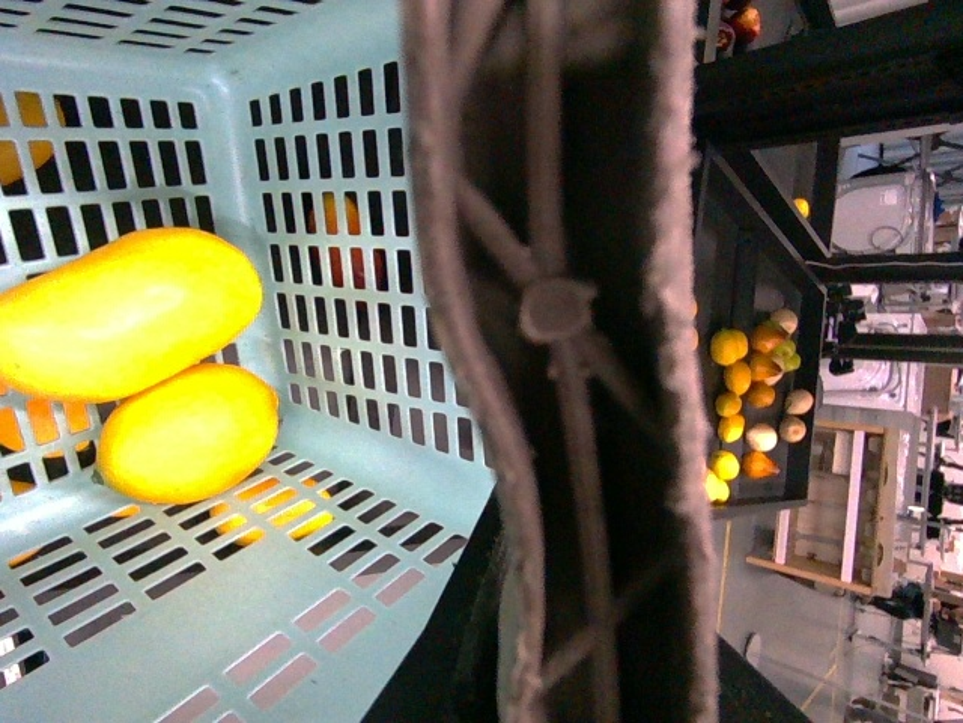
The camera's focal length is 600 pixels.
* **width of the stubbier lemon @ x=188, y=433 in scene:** 59 millimetres
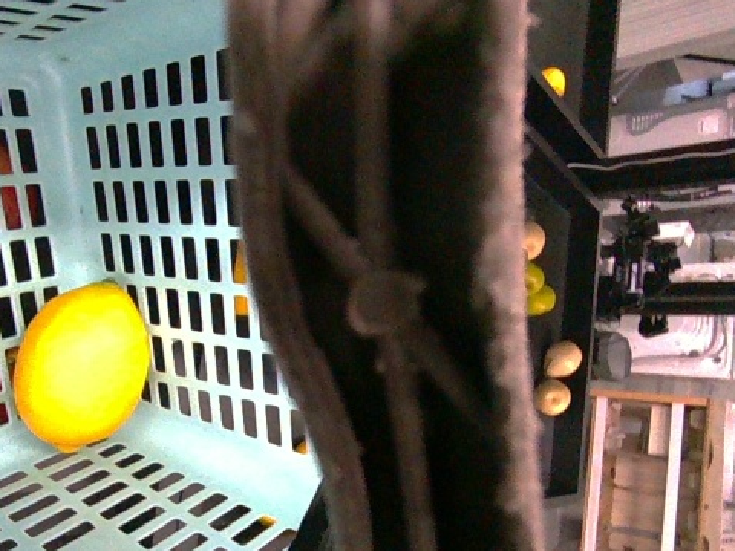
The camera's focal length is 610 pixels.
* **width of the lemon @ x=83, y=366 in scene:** 73 millimetres
